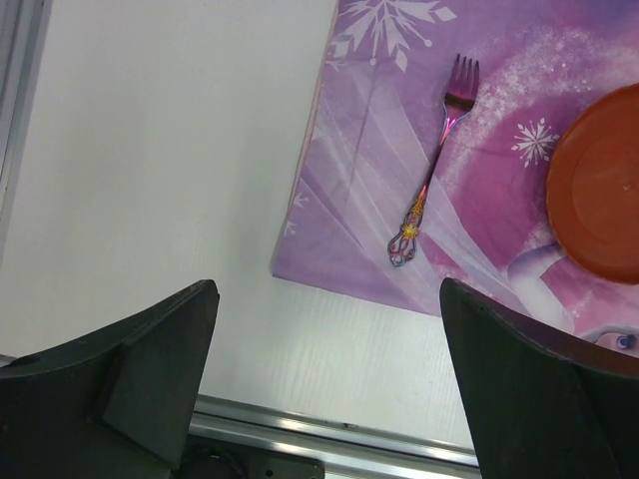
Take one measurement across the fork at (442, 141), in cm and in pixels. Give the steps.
Actual size ≈ 19.8 cm
Edges: (398, 265), (472, 60)
Size in pixels = sqrt((472 - 398)^2 + (265 - 60)^2) = 218 px
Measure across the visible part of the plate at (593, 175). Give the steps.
Actual size ≈ 14.6 cm
Edges: (592, 106), (592, 271)
Size in pixels = 271 - 106 = 165 px
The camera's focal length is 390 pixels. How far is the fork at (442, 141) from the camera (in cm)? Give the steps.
Depth = focal length * actual size / size in pixels = 390 * 19.8 / 218 = 35.4 cm
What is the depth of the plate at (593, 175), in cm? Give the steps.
Depth = focal length * actual size / size in pixels = 390 * 14.6 / 165 = 34.5 cm
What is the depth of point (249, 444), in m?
0.354
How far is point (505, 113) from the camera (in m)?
0.350
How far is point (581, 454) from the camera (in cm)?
6.8
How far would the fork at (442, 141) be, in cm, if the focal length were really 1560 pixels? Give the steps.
Depth = focal length * actual size / size in pixels = 1560 * 19.8 / 218 = 141.7 cm
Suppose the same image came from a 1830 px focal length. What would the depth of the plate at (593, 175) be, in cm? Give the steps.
Depth = focal length * actual size / size in pixels = 1830 * 14.6 / 165 = 161.9 cm
